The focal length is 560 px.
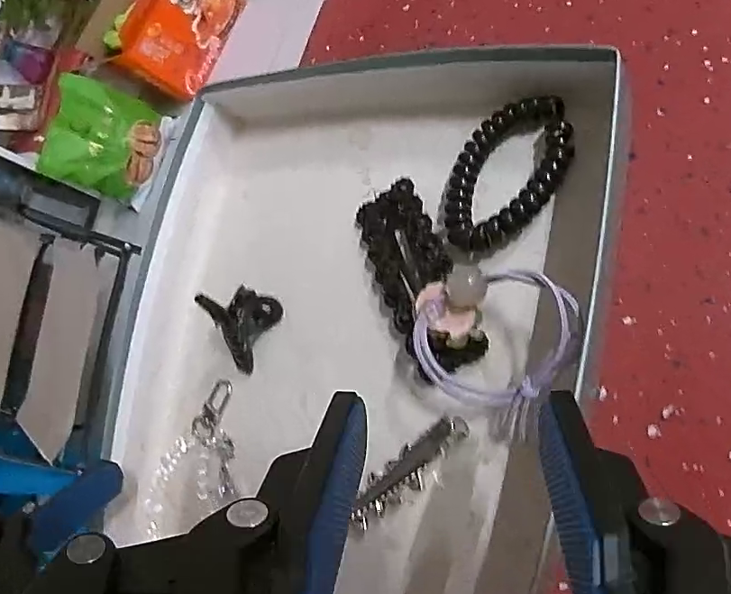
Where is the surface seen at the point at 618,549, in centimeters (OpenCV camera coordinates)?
(3.3, 3.5, 6.4)

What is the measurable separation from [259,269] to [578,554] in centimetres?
20.8

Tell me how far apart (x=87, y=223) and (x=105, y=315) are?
1.718 feet

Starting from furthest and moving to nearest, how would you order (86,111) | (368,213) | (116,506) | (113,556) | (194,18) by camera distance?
(194,18) → (86,111) → (116,506) → (368,213) → (113,556)

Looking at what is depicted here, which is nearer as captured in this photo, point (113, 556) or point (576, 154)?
point (113, 556)

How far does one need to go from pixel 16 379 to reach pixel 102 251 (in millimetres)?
426

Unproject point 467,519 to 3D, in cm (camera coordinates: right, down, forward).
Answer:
(3.3, 7.7, 17.9)

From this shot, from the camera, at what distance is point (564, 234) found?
18.1 centimetres

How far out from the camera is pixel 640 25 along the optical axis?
0.609ft

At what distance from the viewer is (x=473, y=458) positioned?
0.183m

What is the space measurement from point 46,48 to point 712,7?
1.683 m

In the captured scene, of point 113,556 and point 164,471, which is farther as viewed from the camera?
point 164,471

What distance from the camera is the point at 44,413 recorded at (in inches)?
37.75

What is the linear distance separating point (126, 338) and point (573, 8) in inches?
10.18

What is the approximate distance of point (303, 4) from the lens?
121.2 cm

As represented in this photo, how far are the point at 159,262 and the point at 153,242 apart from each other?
0.035 feet

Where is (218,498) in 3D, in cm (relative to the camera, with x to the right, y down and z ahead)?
(-7.0, 9.3, 24.1)

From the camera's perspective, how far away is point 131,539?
257mm

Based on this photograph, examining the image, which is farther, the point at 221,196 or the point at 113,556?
the point at 221,196

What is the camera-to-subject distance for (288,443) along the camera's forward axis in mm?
225

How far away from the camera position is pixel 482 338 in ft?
0.603

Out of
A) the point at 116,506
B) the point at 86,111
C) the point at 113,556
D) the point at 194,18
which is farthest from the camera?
the point at 194,18

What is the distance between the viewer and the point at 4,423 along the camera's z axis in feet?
3.319
